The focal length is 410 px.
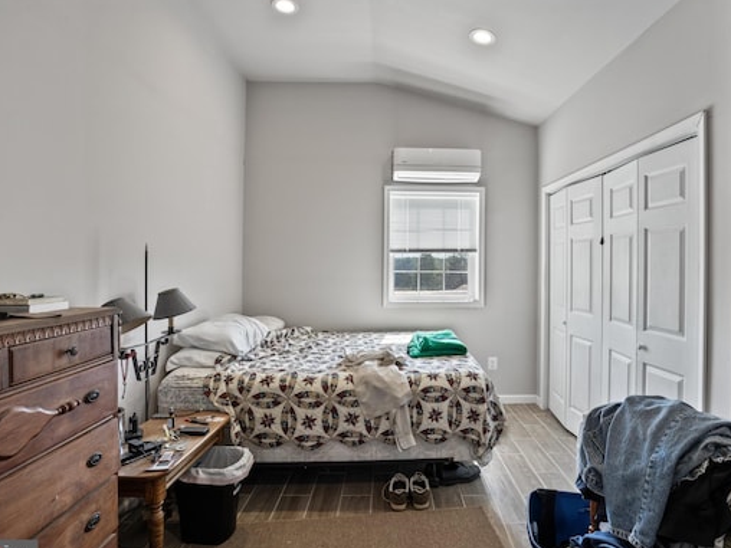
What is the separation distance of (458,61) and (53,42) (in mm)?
2664

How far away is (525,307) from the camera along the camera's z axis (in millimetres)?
4151

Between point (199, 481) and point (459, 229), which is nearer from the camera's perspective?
point (199, 481)

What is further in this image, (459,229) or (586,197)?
(459,229)

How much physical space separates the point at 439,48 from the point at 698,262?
7.95ft

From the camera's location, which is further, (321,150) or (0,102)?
(321,150)

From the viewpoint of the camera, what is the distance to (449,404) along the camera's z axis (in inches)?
99.4

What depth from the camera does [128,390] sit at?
239 cm

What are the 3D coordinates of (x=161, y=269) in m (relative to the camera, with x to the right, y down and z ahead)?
(-1.26, -0.03, 2.68)

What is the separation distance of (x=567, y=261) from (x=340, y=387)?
229 centimetres

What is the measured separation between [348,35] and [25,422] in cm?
327

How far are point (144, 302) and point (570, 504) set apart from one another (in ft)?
8.20

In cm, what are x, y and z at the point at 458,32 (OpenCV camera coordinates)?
(69, -177, 293)

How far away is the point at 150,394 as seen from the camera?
2.60m

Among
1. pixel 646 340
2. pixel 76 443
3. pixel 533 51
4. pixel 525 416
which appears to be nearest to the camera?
pixel 76 443

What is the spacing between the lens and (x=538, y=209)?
13.3ft

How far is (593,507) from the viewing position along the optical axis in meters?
1.49

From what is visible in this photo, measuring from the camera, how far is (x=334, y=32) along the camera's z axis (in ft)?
10.8

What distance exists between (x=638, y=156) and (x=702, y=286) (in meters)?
0.98

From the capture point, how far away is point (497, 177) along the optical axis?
4.12 m

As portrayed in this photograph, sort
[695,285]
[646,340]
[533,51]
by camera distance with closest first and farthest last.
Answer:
[695,285], [646,340], [533,51]

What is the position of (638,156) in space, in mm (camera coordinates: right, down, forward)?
(1695, -732, 2399)

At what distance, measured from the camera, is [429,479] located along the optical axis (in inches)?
106
